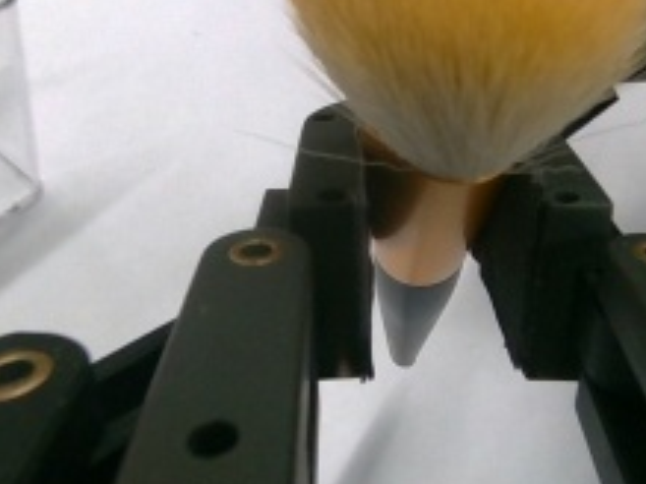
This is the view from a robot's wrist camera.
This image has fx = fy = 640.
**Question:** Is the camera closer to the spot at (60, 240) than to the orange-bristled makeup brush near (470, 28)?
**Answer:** no

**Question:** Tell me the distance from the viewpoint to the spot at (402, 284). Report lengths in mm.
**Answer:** 119 mm

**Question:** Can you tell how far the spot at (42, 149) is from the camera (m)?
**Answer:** 0.255 m

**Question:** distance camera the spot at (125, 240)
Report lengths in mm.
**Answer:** 242 mm

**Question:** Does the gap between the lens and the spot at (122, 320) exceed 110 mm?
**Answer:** yes

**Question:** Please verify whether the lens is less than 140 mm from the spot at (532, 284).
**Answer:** yes

